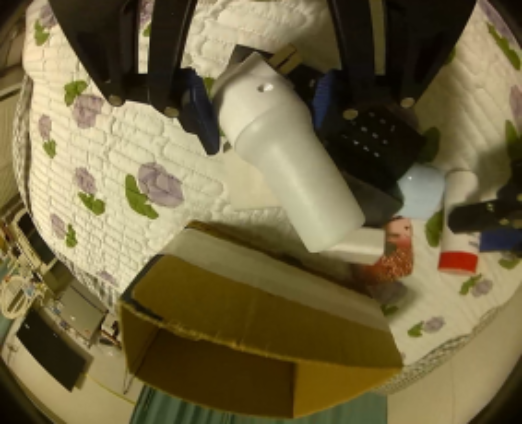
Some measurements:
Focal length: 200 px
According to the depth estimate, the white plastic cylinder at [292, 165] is 84 millimetres from the camera.
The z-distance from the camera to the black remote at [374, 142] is 115 millimetres.
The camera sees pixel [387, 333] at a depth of 122 millimetres.
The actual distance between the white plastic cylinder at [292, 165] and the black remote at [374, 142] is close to 75 millimetres.
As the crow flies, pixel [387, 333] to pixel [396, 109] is 181 millimetres.
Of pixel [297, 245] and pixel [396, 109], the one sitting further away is pixel [297, 245].
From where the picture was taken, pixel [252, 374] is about 201 millimetres away.
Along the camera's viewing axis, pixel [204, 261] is 125 millimetres out.
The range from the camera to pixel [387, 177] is 125 millimetres.
